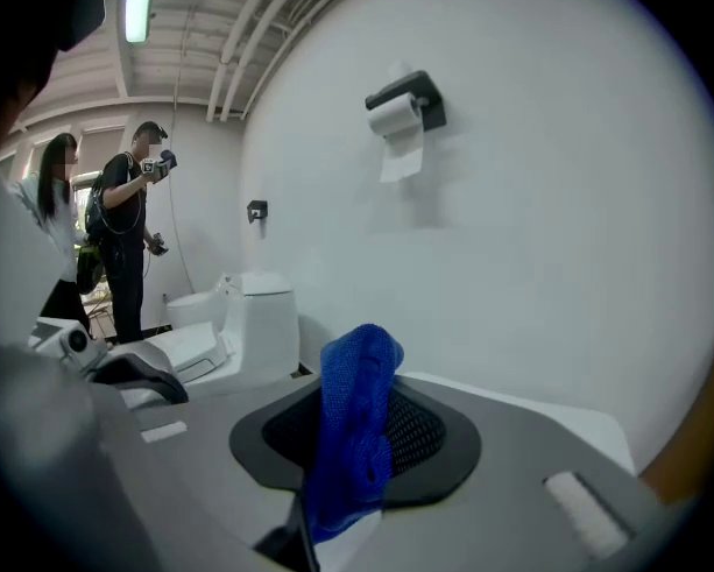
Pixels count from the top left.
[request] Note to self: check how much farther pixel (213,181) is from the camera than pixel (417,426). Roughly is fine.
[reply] About 149 cm.
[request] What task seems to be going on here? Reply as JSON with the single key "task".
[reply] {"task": "wiping down a toilet with a cloth"}
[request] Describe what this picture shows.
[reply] A gripper holds a blue cloth in a white-walled room with toilets and toilet paper holders, while two people stand in the background on the left.
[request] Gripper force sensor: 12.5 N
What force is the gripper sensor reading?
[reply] The gripper force sensor reads 12.5 N.
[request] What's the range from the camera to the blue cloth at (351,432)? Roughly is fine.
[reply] 7 cm.
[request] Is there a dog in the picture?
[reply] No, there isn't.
